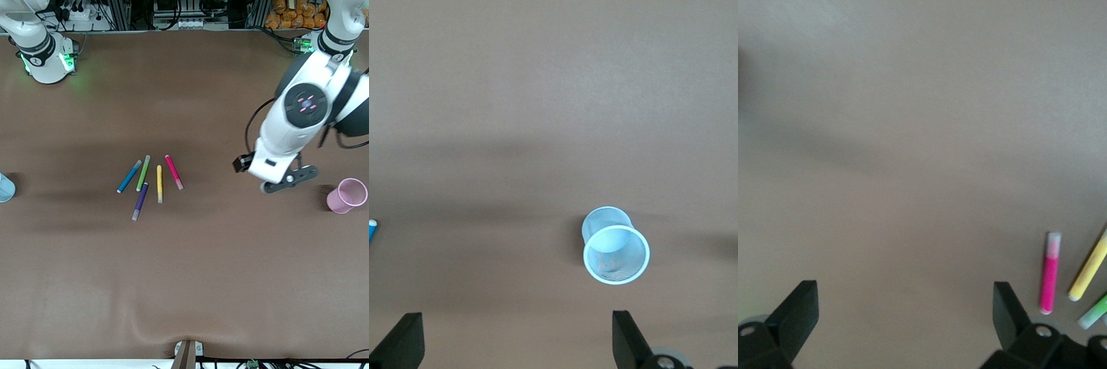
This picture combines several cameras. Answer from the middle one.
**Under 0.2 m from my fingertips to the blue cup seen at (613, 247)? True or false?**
false

